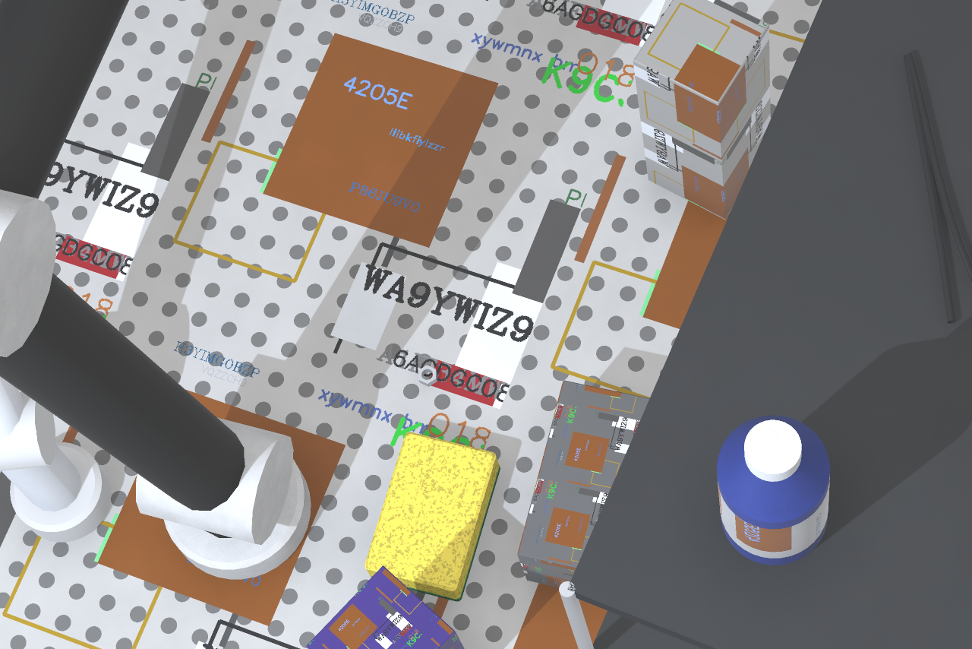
Operator: What's the range from the camera to the box at <575, 477>, in metres?
Robot: About 1.74 metres.
Operator: Give the 3D distance separating the box at <575, 477> and the nut at <425, 370>. Report lengths in metres.
Robot: Around 0.17 metres, point to point.
Operator: What distance separates the sponge at <433, 515> from pixel <266, 514>, in metres?
Robot: I'd say 0.12 metres.
Operator: Pixel <146, 430> is it farther from camera than the nut at <425, 370>? Write 1 for yes and 0 for no.
Robot: 0
Operator: In terms of depth, which comes first from the camera: pixel <885, 611> or pixel <162, 286>?
Robot: Pixel <885, 611> is nearer the lens.
Operator: Quick check: how far is pixel <885, 611> from pixel <449, 503>, in metres?
Robot: Roughly 0.45 metres.
Operator: Checking: how far is pixel <449, 503> from my camera right now, in metres?
Robot: It's 1.78 metres away.
